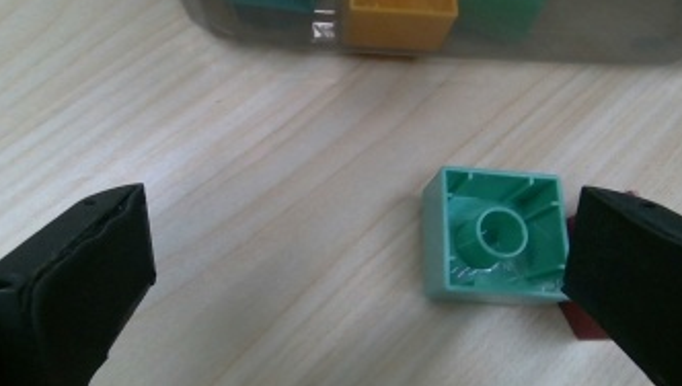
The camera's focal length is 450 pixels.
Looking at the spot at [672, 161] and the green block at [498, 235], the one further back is the spot at [672, 161].
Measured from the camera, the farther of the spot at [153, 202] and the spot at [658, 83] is the spot at [658, 83].
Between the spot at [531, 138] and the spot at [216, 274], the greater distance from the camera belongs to the spot at [531, 138].
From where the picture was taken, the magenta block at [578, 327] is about 12.7 cm away.
